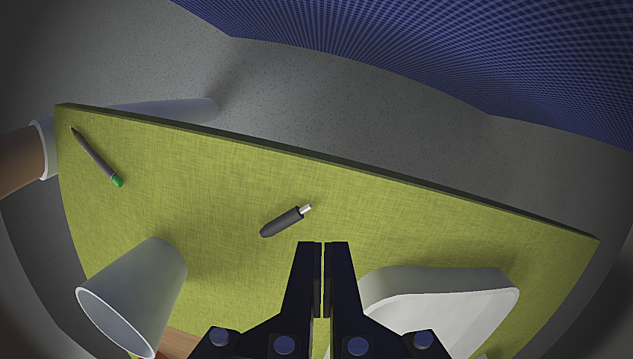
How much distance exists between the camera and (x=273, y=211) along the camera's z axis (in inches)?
7.58

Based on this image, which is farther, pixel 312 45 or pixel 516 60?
pixel 312 45

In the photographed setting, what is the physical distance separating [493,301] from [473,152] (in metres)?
0.728

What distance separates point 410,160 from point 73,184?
2.959ft

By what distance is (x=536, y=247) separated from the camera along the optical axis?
209mm

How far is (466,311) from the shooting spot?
0.776ft

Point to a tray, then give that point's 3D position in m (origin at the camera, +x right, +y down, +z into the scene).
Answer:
(440, 315), at (0.158, 0.172, 0.236)

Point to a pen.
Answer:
(98,158)

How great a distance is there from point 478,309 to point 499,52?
0.374 m

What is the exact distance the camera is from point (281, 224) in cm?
18.3

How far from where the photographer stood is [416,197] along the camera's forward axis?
7.34 inches

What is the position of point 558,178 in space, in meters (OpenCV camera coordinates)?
(1.338, -0.006, 0.803)

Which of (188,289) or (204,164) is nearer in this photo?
(204,164)

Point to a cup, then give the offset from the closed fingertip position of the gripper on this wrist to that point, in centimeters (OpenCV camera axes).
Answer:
(136, 295), offset (-14.5, 6.1, 4.8)

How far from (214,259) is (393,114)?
28.17 inches

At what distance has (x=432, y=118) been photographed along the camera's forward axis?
748 millimetres

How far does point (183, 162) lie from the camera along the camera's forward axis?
18.0 centimetres

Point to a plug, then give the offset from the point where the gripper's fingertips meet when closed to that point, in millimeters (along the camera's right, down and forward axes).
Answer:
(284,221), offset (-27, 2, 99)

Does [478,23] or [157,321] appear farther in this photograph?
[478,23]

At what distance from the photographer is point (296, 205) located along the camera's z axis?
0.190 meters

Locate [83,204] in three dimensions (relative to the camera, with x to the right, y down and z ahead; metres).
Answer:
(-0.306, 0.033, 0.200)
